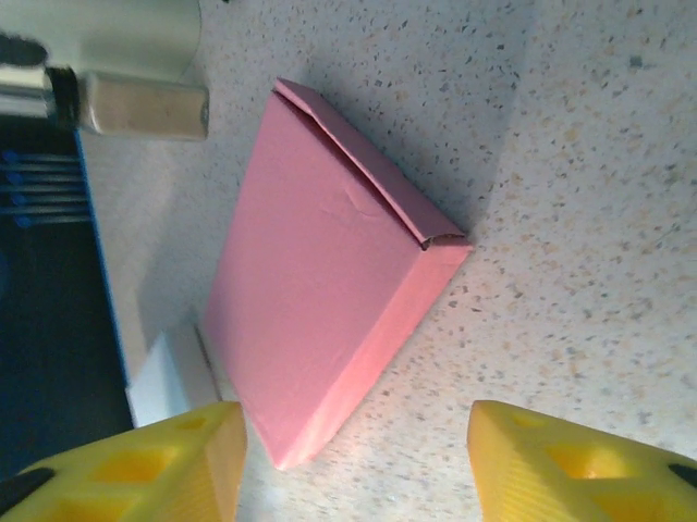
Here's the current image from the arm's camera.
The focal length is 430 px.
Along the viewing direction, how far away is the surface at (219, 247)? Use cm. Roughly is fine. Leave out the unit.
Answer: 36
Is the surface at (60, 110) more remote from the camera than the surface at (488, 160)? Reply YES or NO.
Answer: YES
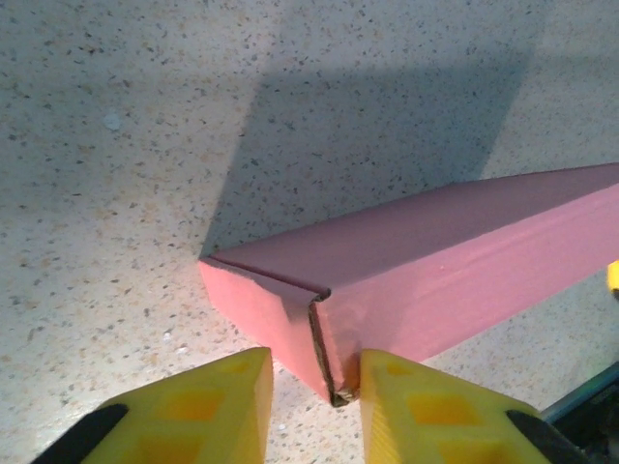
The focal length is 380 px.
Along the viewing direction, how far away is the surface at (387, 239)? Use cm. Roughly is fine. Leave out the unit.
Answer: 14
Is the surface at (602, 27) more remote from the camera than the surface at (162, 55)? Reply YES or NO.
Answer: YES
